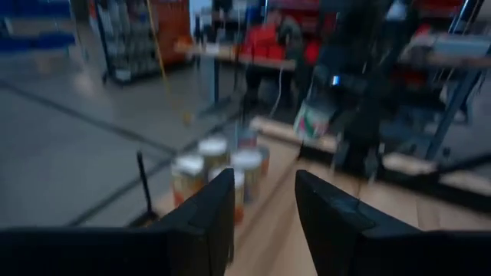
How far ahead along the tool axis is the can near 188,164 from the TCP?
34.4 centimetres or so.
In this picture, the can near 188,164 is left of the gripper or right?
Going by the photo, left.
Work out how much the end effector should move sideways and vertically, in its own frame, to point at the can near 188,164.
Move 12.6 centimetres to the left and 15.4 centimetres down.
